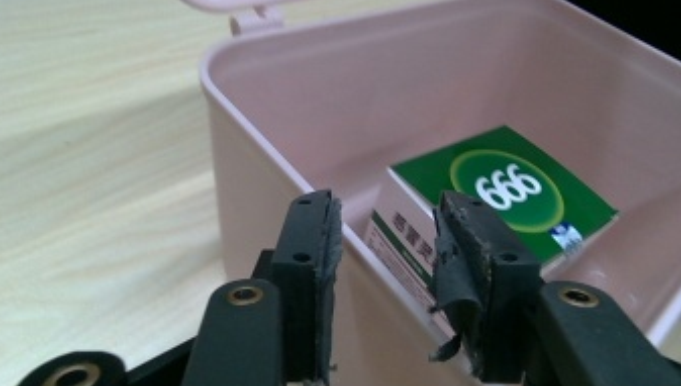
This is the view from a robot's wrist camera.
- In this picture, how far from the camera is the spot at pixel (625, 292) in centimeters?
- 25.7 centimetres
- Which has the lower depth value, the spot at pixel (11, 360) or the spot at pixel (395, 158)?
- The spot at pixel (11, 360)
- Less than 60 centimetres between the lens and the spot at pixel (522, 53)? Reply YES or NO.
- YES
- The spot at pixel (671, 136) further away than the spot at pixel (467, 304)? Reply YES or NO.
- YES
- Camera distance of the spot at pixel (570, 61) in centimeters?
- 25.4 centimetres
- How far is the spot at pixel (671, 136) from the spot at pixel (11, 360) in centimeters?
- 33.7 centimetres
